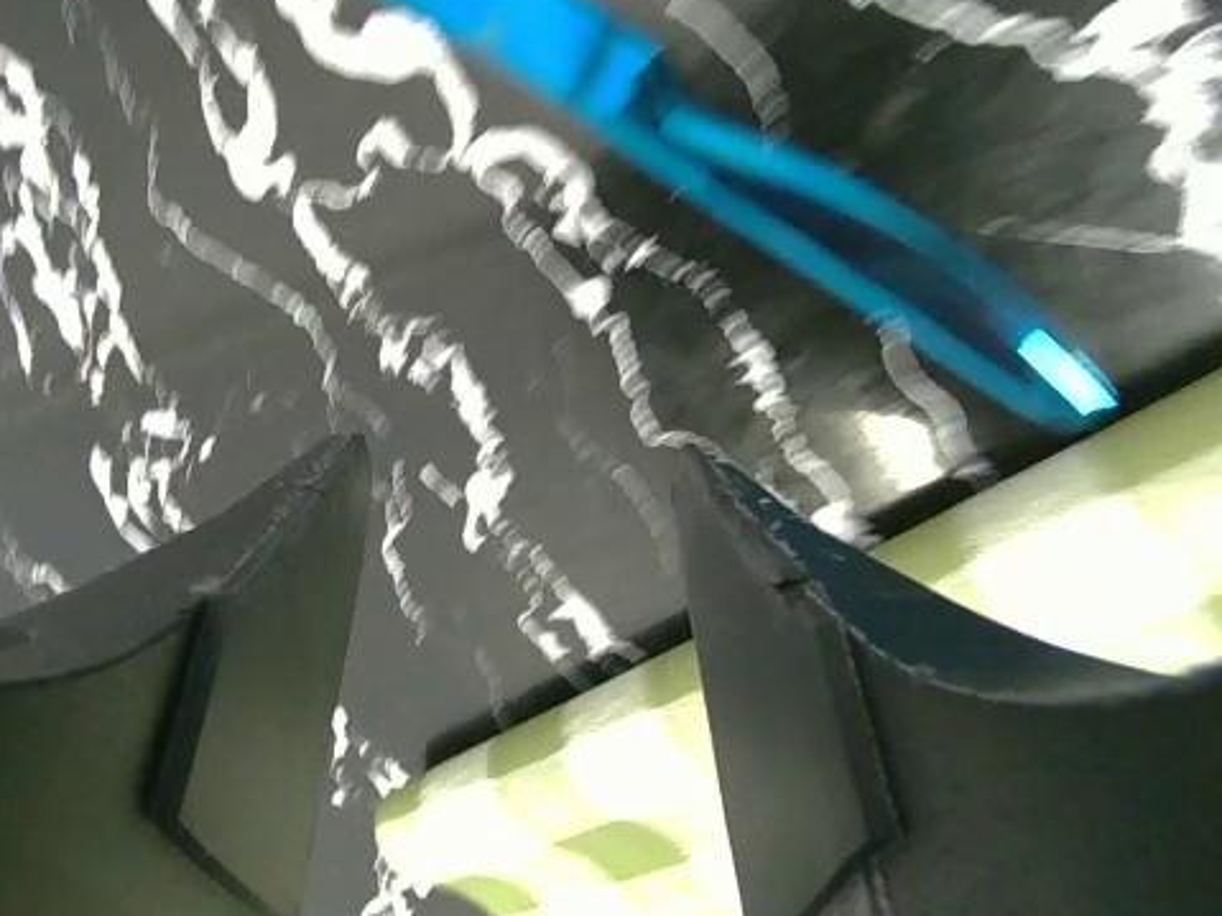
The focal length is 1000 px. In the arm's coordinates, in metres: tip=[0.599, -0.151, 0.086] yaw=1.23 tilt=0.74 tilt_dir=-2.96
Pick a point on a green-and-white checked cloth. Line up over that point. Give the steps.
Green-and-white checked cloth: at (575, 825)
Going straight down, the gripper lands at: (658, 360)
Error right in the image ≈ -0.008 m
Error up in the image ≈ -0.104 m
Image right, in the arm's axes = (cos(yaw), sin(yaw)) = (cos(1.23), sin(1.23)) = (0.334, 0.942)
Image up, in the arm's axes = (-sin(yaw), cos(yaw)) = (-0.942, 0.334)
Move = error right × image right + error up × image up = -0.008 × (0.334, 0.942) + (-0.104) × (-0.942, 0.334) = (0.095, -0.042) m
Goal = tip + move = (0.599, -0.151) + (0.095, -0.042) = (0.694, -0.193) m
Distance to move = √(0.095² + (-0.042)²) = 0.104 m
Lined up to begin with (within 0.02 m)? 0.104 ≥ 0.02, so no
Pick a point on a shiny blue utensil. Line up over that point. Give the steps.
Shiny blue utensil: at (820, 220)
Going straight down, the gripper lands at: (658, 360)
Error right in the image ≈ 0.031 m
Error up in the image ≈ 0.031 m
Image right, in the arm's axes = (cos(yaw), sin(yaw)) = (cos(1.23), sin(1.23)) = (0.334, 0.942)
Image up, in the arm's axes = (-sin(yaw), cos(yaw)) = (-0.942, 0.334)
Move = error right × image right + error up × image up = 0.031 × (0.334, 0.942) + 0.031 × (-0.942, 0.334) = (-0.019, 0.040) m
Goal = tip + move = (0.599, -0.151) + (-0.019, 0.040) = (0.580, -0.111) m
Distance to move = √((-0.019)² + 0.040²) = 0.044 m
Lined up to begin with (within 0.02 m)? 0.044 ≥ 0.02, so no
